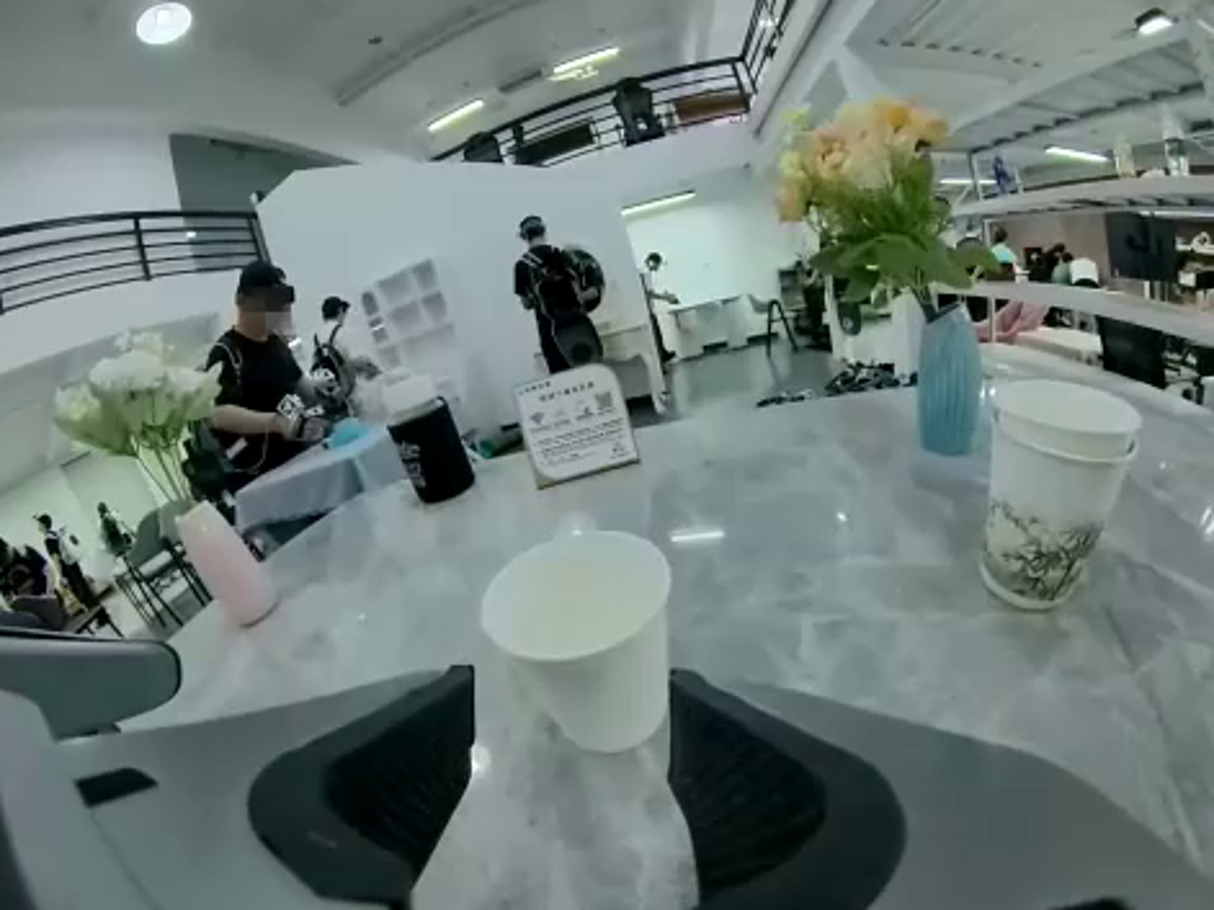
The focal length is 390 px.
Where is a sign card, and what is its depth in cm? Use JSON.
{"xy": [581, 424], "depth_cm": 42.5}
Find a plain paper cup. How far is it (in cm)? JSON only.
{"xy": [573, 640], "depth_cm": 11.9}
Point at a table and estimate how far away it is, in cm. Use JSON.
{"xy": [810, 571], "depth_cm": 20.6}
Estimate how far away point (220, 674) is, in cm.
25.1
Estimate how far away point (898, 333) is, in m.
2.060
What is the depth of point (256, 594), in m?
0.324
